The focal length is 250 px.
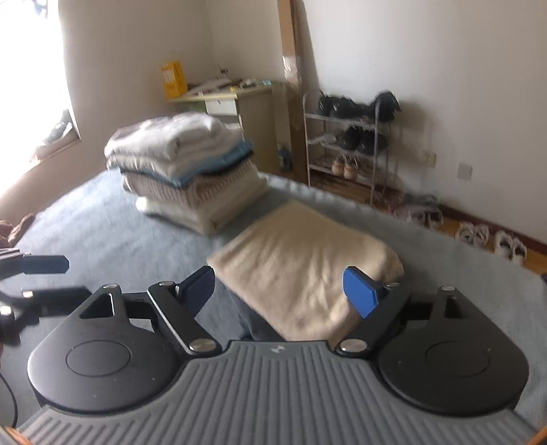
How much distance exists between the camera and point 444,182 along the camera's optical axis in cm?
115.0

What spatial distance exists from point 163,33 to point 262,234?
206.2cm

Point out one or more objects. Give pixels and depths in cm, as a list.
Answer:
- floor [492,240]: 104.5 cm
- folded beige garment [308,260]: 36.8 cm
- metal shoe rack [354,152]: 122.9 cm

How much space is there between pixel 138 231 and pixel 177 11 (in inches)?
80.26

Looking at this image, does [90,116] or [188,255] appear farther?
[90,116]

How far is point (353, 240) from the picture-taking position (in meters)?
0.399

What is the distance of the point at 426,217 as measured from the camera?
1.194 metres

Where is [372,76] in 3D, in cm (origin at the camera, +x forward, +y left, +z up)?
(115.8, -50.2, 73.2)

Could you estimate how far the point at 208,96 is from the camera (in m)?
1.400

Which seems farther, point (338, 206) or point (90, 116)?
point (90, 116)

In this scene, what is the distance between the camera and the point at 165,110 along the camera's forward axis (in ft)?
5.937

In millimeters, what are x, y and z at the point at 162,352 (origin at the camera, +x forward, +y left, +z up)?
(52, 29, -35)

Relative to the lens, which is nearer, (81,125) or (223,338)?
(223,338)

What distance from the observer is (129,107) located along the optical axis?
1579mm

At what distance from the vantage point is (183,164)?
0.400 meters

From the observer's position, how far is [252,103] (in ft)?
4.614

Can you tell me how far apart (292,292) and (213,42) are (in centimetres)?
222.8

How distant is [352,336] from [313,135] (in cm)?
153.0
